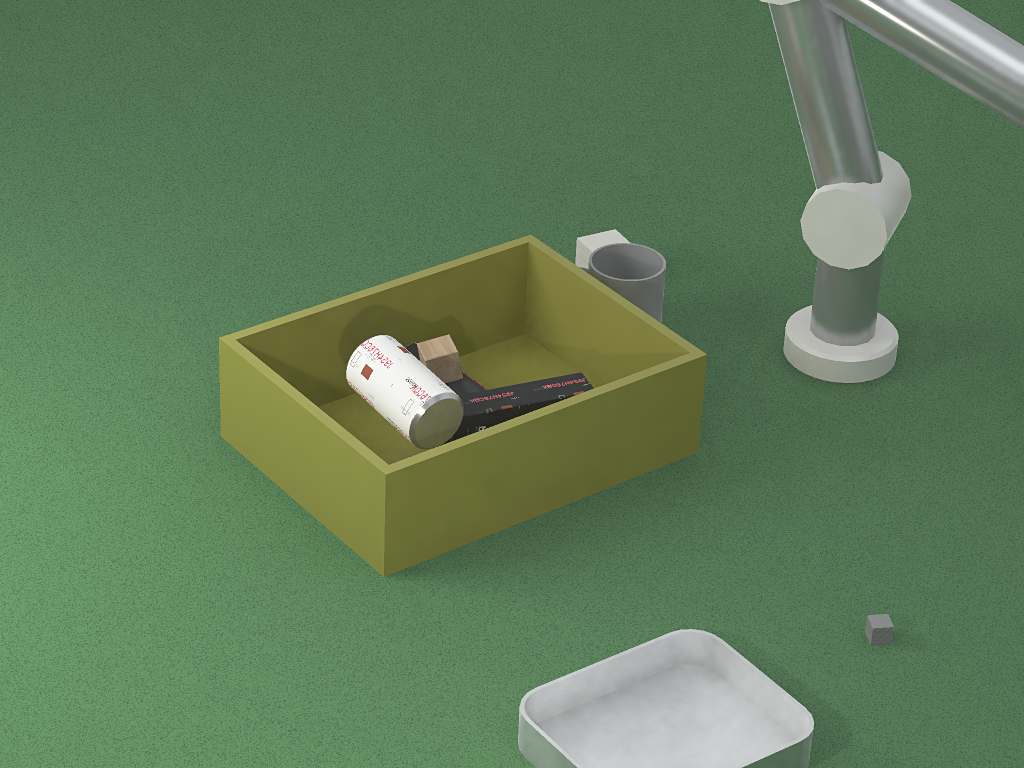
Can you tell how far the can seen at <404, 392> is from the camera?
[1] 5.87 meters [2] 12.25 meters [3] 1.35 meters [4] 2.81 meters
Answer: 4
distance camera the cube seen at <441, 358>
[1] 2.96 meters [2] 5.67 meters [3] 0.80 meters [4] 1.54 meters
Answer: 1
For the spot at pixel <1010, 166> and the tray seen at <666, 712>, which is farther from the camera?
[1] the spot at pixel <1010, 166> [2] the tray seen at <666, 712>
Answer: 1
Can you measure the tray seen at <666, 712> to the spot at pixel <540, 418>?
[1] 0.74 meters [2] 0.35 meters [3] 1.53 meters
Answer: 2
